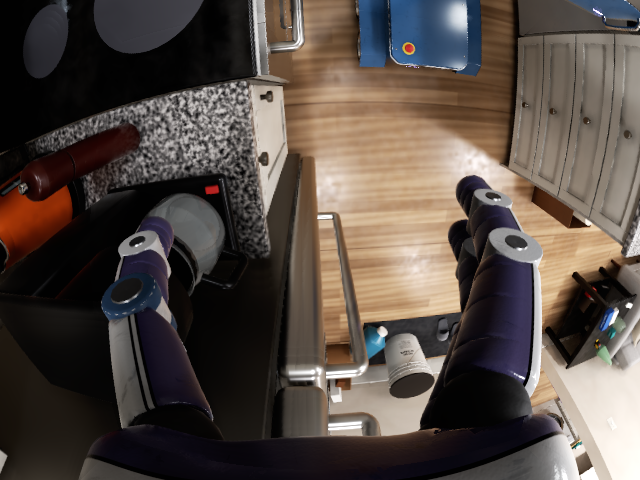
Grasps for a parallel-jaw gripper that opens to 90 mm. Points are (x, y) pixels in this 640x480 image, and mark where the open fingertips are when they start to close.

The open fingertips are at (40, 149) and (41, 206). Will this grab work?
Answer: Yes

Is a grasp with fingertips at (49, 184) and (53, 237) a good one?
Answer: No

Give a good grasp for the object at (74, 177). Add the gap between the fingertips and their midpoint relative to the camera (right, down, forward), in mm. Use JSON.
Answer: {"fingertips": [[32, 150], [51, 205]], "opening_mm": 69, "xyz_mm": [-307, -68, 214]}

